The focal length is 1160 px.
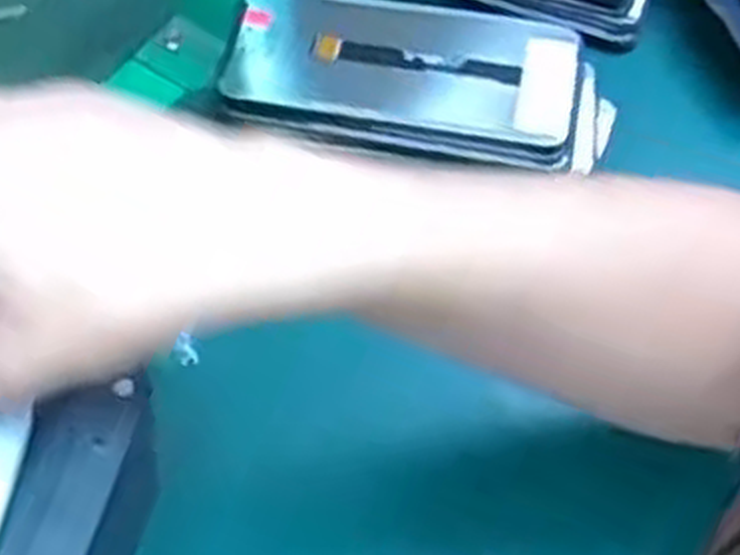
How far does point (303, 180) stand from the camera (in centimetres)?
32.7

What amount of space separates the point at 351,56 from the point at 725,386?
0.233 meters

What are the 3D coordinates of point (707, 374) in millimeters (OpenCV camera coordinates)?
(109, 33, 406)

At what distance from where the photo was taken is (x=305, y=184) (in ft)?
1.073

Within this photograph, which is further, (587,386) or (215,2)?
(215,2)

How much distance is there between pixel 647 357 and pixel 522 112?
0.173m

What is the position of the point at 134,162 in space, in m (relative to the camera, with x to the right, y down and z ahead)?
(-0.065, -0.032, 0.313)

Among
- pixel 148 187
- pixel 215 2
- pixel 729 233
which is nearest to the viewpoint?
pixel 148 187

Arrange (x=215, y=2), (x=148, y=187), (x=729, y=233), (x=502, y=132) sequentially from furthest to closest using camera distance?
(x=215, y=2), (x=502, y=132), (x=729, y=233), (x=148, y=187)

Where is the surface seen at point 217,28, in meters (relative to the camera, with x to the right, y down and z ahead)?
(-0.079, -0.128, 0.597)

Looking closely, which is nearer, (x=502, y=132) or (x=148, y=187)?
(x=148, y=187)

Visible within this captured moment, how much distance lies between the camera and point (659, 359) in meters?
0.396

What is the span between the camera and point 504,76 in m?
0.545

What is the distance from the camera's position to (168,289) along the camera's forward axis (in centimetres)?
30.0

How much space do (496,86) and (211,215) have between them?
25.8 centimetres

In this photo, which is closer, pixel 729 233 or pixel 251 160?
pixel 251 160

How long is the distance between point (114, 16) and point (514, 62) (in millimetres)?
213

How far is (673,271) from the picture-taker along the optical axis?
37.9 cm

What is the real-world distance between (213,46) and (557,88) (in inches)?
6.71

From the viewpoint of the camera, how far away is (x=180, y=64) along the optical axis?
0.580 metres

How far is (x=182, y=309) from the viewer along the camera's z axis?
30.1 cm

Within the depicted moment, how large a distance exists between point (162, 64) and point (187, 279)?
0.302m

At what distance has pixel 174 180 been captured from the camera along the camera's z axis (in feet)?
1.028
